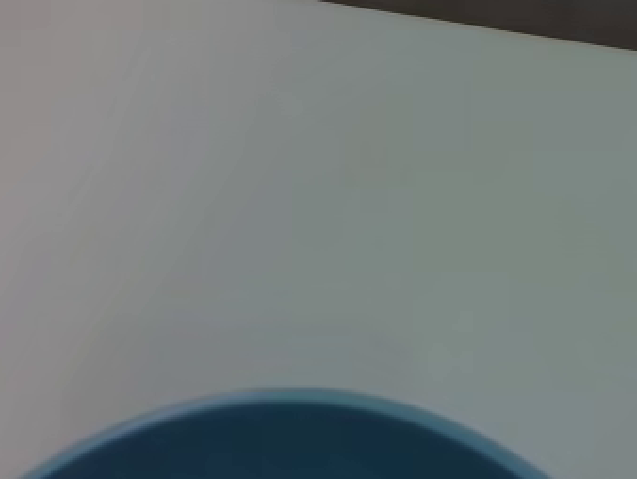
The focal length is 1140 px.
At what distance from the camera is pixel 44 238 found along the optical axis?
43.0cm

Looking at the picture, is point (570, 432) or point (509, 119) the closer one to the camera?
point (570, 432)

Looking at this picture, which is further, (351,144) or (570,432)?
(351,144)

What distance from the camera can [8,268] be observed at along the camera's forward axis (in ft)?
1.376

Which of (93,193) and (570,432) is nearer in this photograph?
(570,432)

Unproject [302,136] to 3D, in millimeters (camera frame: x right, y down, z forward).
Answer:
(-6, -42, 463)

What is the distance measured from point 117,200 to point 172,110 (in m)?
0.058

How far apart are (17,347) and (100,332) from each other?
2.7 centimetres

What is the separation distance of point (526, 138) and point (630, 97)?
5.2 centimetres

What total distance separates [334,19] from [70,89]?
4.73 inches

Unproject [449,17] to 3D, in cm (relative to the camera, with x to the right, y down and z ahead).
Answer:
(6.4, -10.8, 55.2)

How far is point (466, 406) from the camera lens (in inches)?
14.00

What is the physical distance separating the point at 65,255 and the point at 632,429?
0.209m

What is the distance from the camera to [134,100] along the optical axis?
0.489 m

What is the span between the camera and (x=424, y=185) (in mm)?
435

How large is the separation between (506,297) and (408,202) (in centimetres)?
6.1

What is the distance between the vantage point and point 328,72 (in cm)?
49.4

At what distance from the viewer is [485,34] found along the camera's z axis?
50.7 centimetres

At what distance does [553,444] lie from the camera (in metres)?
0.342

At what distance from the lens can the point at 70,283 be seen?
0.411 metres

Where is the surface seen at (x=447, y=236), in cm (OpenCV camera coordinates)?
(4.7, -0.1, 41.3)
